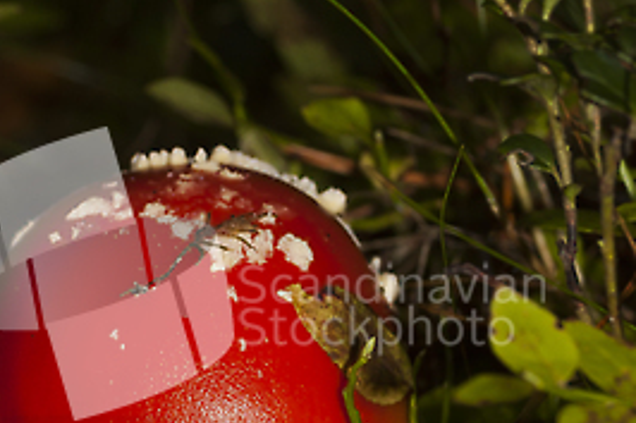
Is the point at 309,369 nearer the camera than the point at 596,347 is? -> No.
So how far away from us is the green leaf @ 357,342 in this picture? [cm] Round it. Leave out the unit. -> 18
What depth does the camera see the mushroom @ 187,421 at? [cm] Round it. Leave out the unit. -> 18
Is the point at 606,381 in front of the point at 53,397, as seen from the camera? -> Yes.
How far are the mushroom @ 187,421 and the green leaf @ 357,342 from each other? [cm] Round it. Leave out the unit. -> 3
In the actual world, the point at 53,397 is how far from the point at 596,347? [cm] Round it. Leave out the unit. -> 7
